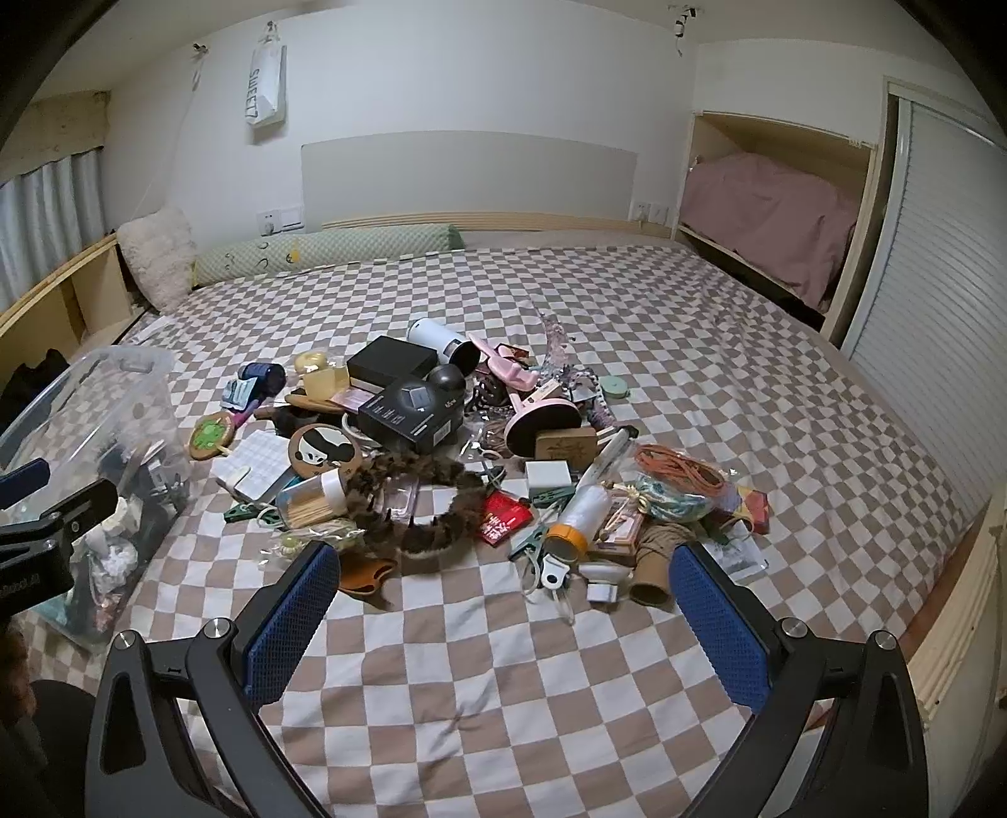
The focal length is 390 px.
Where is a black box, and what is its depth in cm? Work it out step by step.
Pixel: (414, 416)
Endpoints: (367, 402), (454, 431)
Size in pixels = sqrt((454 - 367)**2 + (431 - 402)**2) = 92 px
Real size ~ 11.9 cm
Depth = focal length * real size / size in pixels = 390 * 11.9 / 92 = 50.4 cm
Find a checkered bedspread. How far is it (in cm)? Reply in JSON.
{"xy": [456, 697], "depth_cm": 27.1}
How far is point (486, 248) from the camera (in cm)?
113.2
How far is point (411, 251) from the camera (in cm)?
108.7
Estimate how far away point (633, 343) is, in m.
0.740
